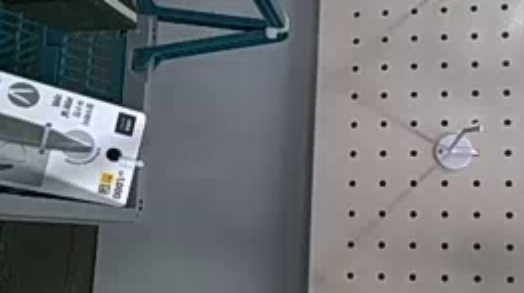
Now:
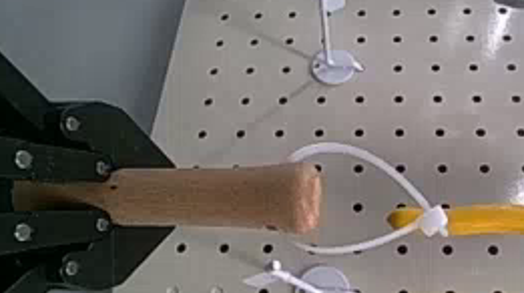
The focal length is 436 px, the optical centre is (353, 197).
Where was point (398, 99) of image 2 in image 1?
[508, 183]
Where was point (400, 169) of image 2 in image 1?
[510, 248]
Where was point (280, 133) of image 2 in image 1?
[413, 214]
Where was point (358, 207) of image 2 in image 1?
[477, 279]
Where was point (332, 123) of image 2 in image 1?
[454, 206]
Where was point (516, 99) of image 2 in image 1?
out of view
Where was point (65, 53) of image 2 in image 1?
[213, 114]
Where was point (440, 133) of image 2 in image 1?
out of view
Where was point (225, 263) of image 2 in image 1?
out of view
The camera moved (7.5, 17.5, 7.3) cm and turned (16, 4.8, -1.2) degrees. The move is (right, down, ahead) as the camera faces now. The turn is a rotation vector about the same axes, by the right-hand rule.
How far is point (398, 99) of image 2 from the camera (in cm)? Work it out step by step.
Same point in image 1: (508, 183)
Lens distortion: small
Corrected for the turn = (508, 183) rotated by (-16, -4.8, 1.2) degrees = (471, 309)
Parallax in y = 309 − 99 = 210 px
Pixels from centre = 309 − 197 = 112 px
Depth = (focal length × move down − pixels from centre × move ahead) ÷ parallax = (436 × 17.5 − 112 × 7.3) ÷ 210 = (7630 − 817.6) ÷ 210 = 6812.4 ÷ 210 = 32.4 cm
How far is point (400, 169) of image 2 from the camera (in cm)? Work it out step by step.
Same point in image 1: (510, 248)
Lens distortion: small
Corrected for the turn = (510, 248) rotated by (-16, -4.8, 1.2) degrees = (477, 379)
Parallax in y = 379 − 169 = 210 px
Pixels from centre = 379 − 197 = 182 px
Depth = (focal length × move down − pixels from centre × move ahead) ÷ parallax = (436 × 17.5 − 182 × 7.3) ÷ 210 = (7630 − 1328.6) ÷ 210 = 6301.4 ÷ 210 = 30.0 cm
